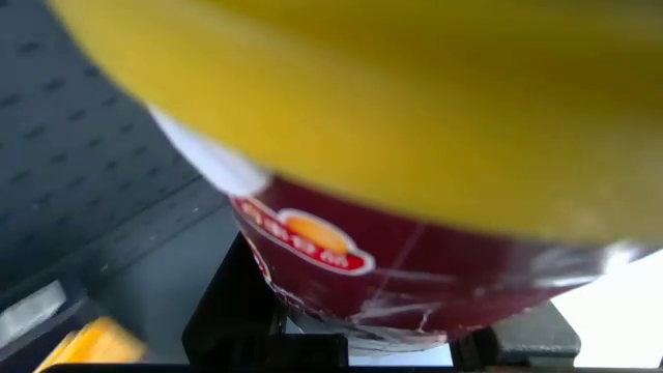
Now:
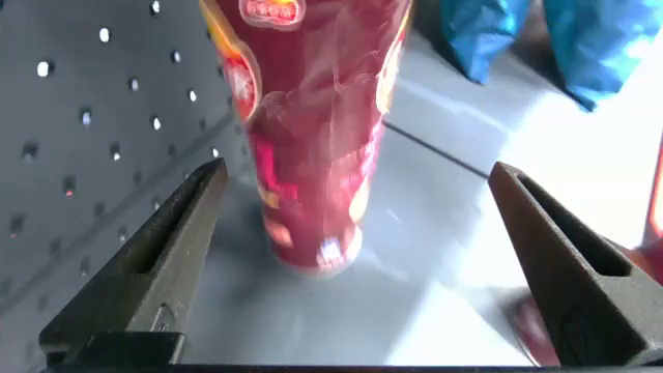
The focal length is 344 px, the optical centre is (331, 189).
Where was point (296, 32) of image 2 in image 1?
moved
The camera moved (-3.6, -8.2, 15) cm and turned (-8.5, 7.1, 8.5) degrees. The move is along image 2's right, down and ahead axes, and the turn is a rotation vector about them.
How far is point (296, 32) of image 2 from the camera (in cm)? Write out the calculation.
Same point in image 1: it moved, so can't triangulate
Depth by eye ≈ 8.5 cm
